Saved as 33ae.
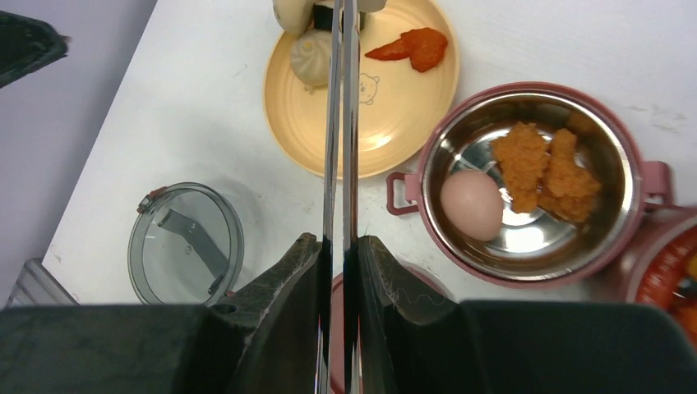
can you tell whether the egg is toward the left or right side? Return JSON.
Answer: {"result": "right"}
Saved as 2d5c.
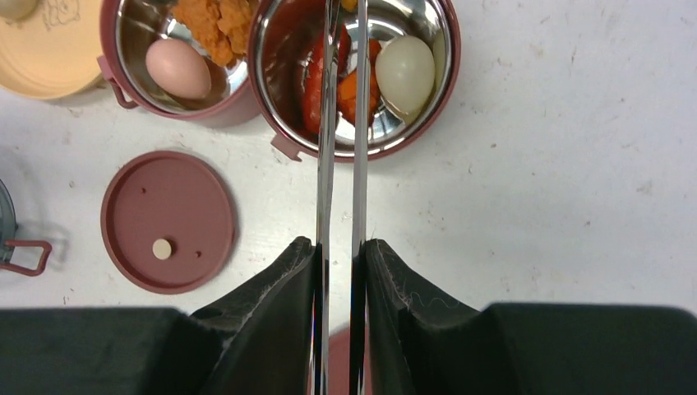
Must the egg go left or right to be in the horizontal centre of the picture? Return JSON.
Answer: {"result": "right"}
